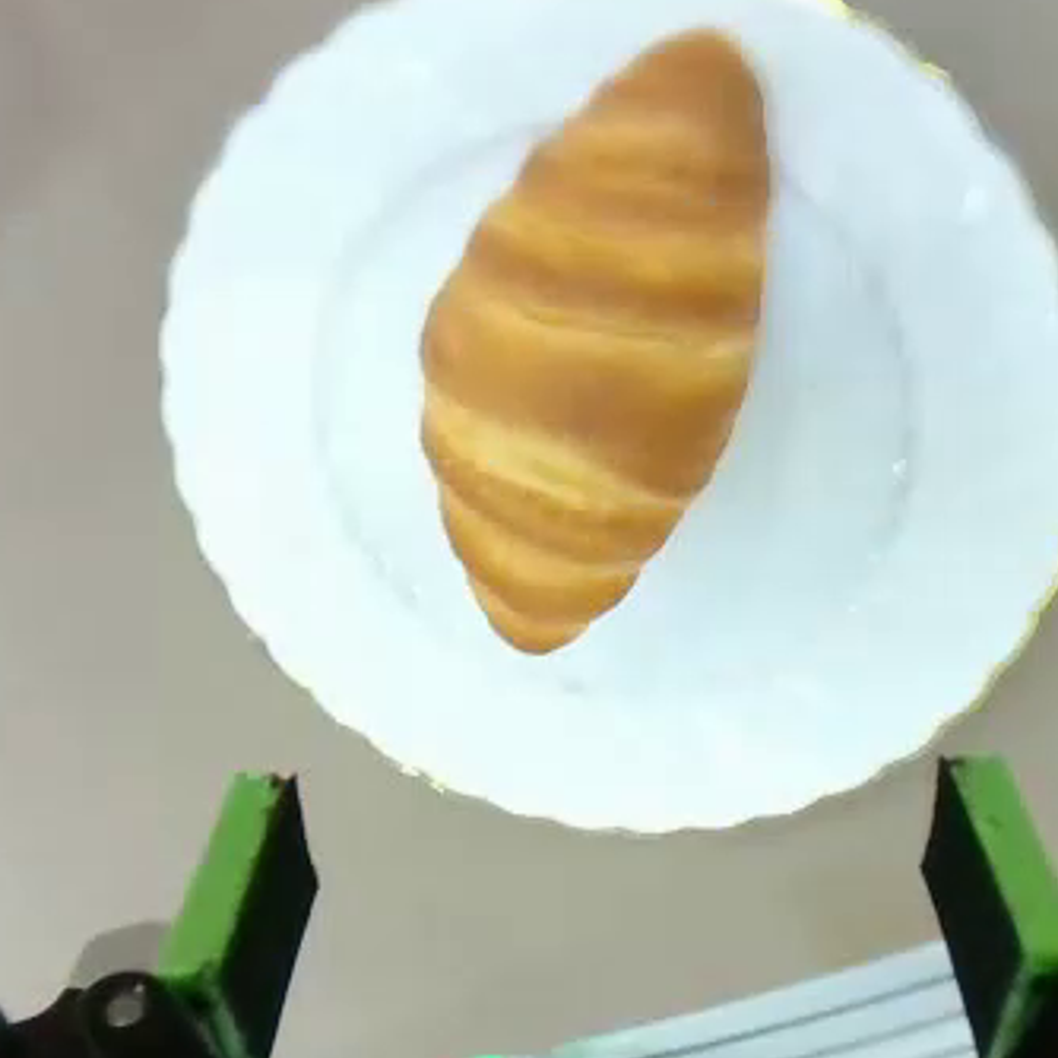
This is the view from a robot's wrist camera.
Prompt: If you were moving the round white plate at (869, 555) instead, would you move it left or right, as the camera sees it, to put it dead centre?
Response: Left.

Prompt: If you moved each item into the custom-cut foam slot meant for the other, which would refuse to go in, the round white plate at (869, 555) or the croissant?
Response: The round white plate.

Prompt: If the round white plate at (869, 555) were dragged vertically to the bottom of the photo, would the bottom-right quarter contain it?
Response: Yes.

